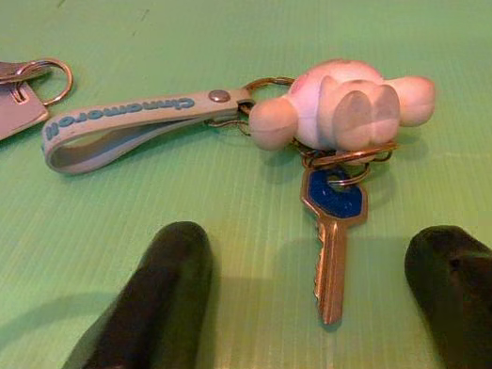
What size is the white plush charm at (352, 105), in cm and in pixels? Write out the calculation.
True size ≈ 5.2 cm
Edges: (258, 103), (433, 107)
Apparent size = √((433 − 258)² + (107 − 103)²) = 175 px
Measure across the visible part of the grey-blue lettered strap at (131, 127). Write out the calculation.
True size ≈ 6.6 cm
Edges: (43, 150), (250, 98)
Apparent size = √((250 − 43)² + (150 − 98)²) = 213 px
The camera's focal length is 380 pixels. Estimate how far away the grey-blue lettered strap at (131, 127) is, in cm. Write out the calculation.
Distance = focal length × true size ÷ apparent size = 380 × 6.6 ÷ 213 = 11.8 cm
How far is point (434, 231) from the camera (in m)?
0.099
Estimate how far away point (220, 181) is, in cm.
11.9
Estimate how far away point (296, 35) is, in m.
0.164
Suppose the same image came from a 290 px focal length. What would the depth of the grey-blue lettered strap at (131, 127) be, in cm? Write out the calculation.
Distance = focal length × true size ÷ apparent size = 290 × 6.6 ÷ 213 = 9.0 cm
